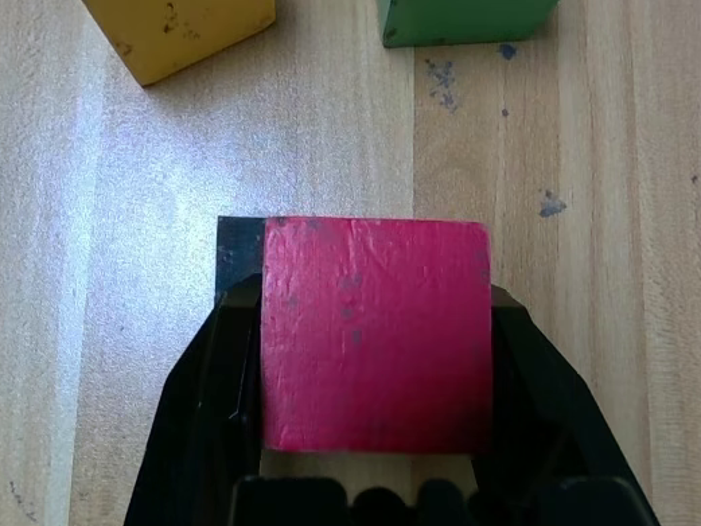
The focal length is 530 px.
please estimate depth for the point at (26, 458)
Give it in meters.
0.120 m

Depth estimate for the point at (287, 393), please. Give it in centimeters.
9.2 cm

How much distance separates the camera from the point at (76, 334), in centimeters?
12.5 cm

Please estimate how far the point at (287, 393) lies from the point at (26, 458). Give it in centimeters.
7.6 cm

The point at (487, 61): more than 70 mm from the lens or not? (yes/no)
yes

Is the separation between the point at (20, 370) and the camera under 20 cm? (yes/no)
yes

